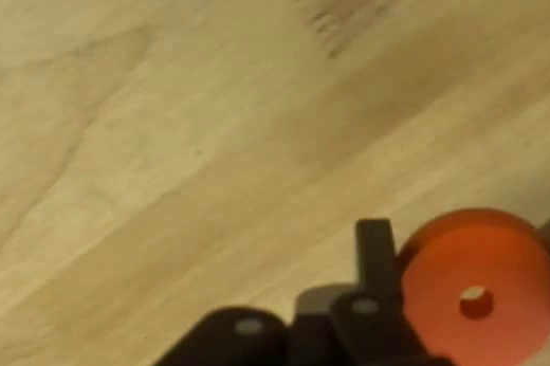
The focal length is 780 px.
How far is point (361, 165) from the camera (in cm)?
21.7
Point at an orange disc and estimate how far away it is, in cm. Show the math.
Position in the image: (481, 271)
Opposite edges: (443, 215), (518, 364)
Span in pixels = sqrt((518 - 443)**2 + (364 - 215)**2) = 167 px
Real span ~ 3.5 cm
Depth = focal length * real span / span in pixels = 780 * 3.5 / 167 = 16.3 cm
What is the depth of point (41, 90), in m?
0.206
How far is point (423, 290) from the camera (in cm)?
16.1
